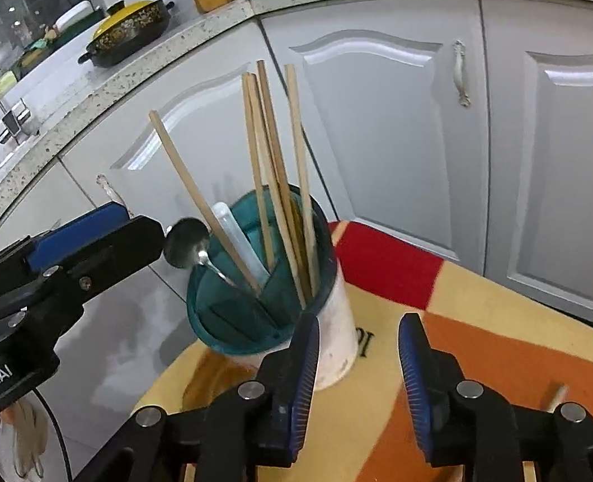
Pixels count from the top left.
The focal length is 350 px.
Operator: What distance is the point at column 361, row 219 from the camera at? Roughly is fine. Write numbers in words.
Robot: ninety-two centimetres
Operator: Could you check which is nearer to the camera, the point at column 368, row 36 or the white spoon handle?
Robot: the white spoon handle
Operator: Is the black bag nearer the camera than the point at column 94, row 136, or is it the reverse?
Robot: black bag not found
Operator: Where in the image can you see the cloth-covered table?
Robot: column 546, row 344
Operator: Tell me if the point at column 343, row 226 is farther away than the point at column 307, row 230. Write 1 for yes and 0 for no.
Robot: 1
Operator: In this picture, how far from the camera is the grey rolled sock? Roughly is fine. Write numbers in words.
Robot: no grey rolled sock in this image
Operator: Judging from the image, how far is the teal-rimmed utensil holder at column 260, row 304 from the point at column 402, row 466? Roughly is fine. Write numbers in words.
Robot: seventeen centimetres
